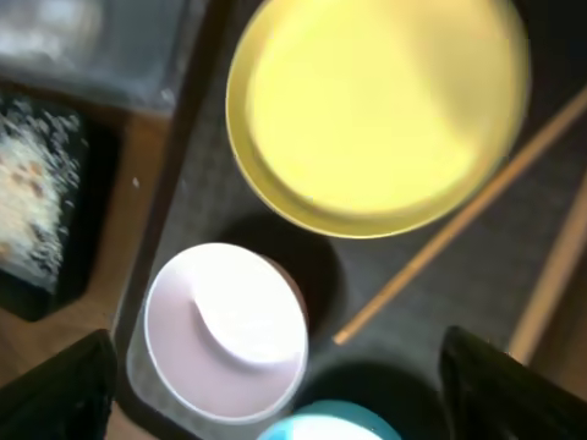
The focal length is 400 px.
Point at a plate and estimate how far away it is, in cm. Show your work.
Pixel: (373, 110)
Edge pixels: (226, 119), (524, 119)
Size in the image = 524 - 226 = 298 px
True size ≈ 19.1 cm
Depth = focal length × true size / size in the image = 400 × 19.1 / 298 = 25.6 cm
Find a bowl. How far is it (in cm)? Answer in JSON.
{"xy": [225, 330], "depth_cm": 30.8}
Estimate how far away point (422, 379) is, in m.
0.26
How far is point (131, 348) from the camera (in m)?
0.34
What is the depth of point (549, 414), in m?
0.06
